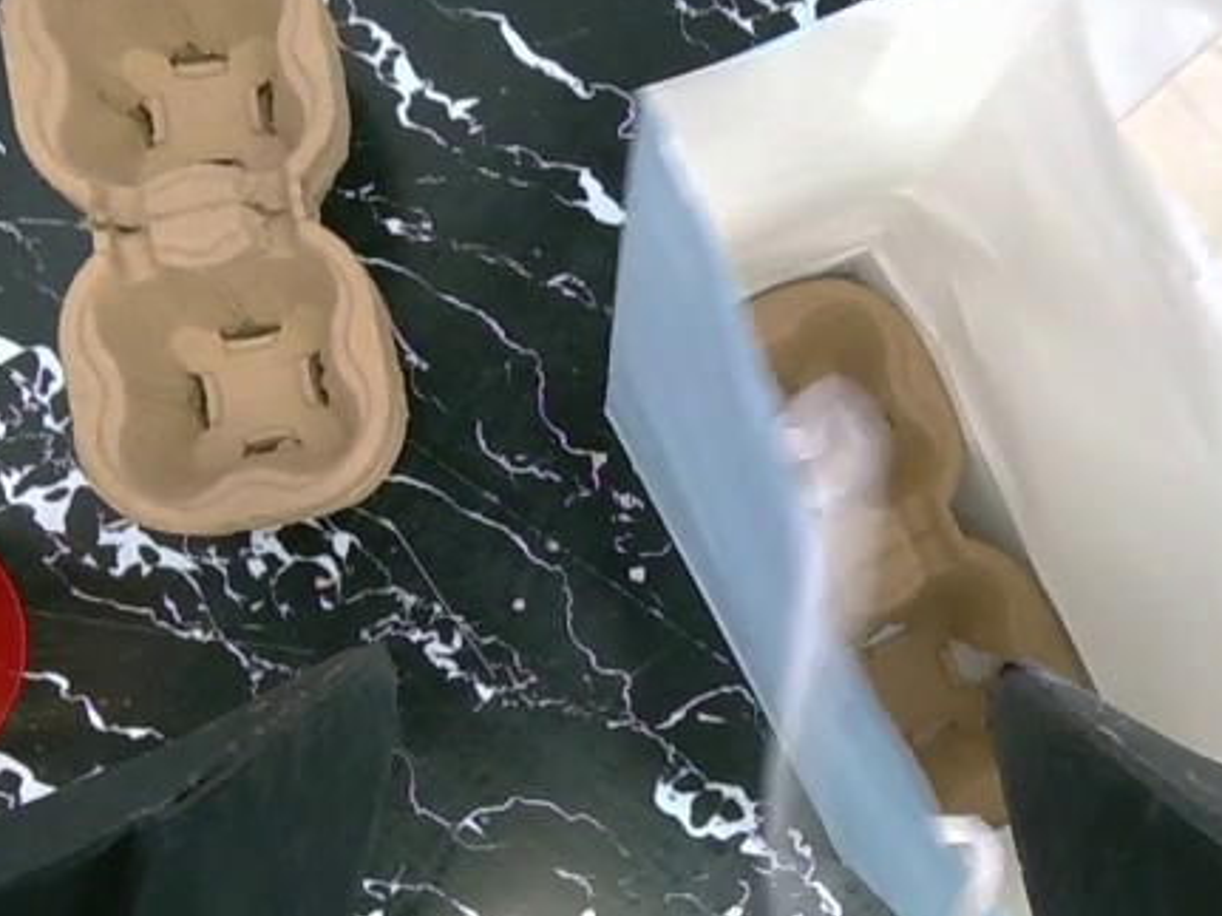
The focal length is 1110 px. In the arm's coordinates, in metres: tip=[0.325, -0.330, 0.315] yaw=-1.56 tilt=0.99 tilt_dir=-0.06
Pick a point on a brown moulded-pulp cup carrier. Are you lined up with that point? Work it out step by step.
Brown moulded-pulp cup carrier: at (171, 41)
Spot straight below the gripper: (629, 681)
Error right in the image ≈ -0.178 m
Error up in the image ≈ 0.237 m
Image right, in the arm's axes = (cos(yaw), sin(yaw)) = (cos(-1.56), sin(-1.56)) = (0.011, -1.000)
Image up, in the arm's axes = (-sin(yaw), cos(yaw)) = (1.000, 0.011)
Move = error right × image right + error up × image up = -0.178 × (0.011, -1.000) + 0.237 × (1.000, 0.011) = (0.235, 0.181) m
Goal = tip + move = (0.325, -0.330) + (0.235, 0.181) = (0.560, -0.149) m
Distance to move = √(0.235² + 0.181²) = 0.297 m
Lined up (within 0.02 m)? 0.297 ≥ 0.02, so no
